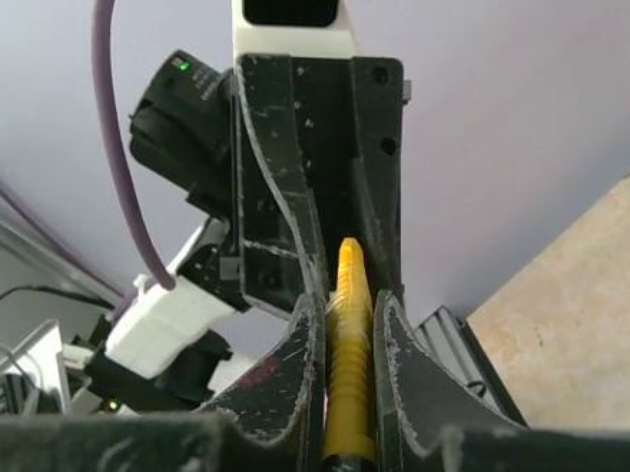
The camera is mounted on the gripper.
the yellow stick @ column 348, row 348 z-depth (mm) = 111
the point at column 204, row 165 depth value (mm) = 321
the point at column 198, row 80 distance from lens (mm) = 311
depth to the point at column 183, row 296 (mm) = 415
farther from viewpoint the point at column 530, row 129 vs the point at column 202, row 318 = point at column 530, row 129
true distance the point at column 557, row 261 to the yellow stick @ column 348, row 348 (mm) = 685
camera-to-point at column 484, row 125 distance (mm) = 735
